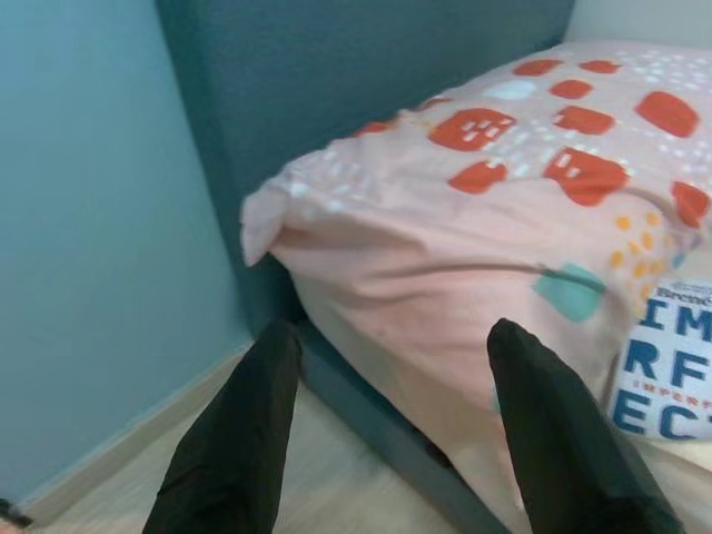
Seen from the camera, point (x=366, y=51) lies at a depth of 585 mm.
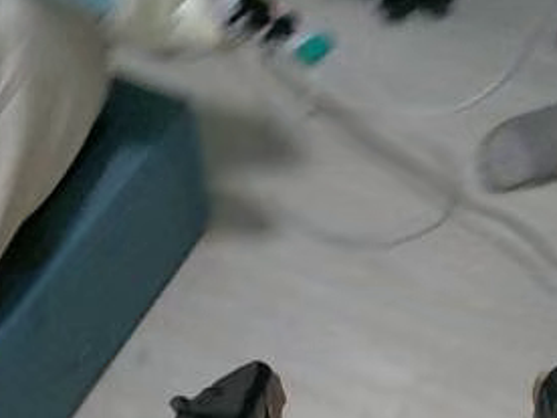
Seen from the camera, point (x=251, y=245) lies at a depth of 1001 mm.
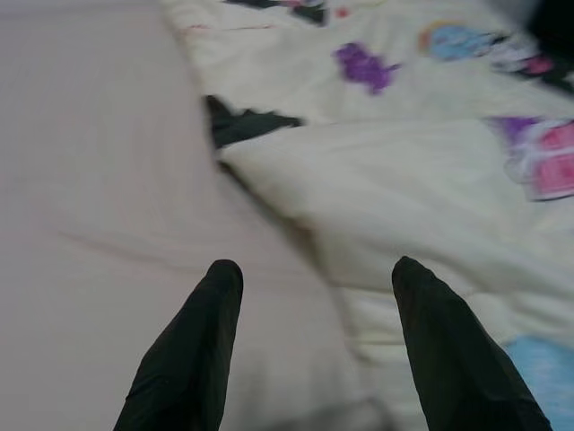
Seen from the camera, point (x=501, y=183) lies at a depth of 308 mm.
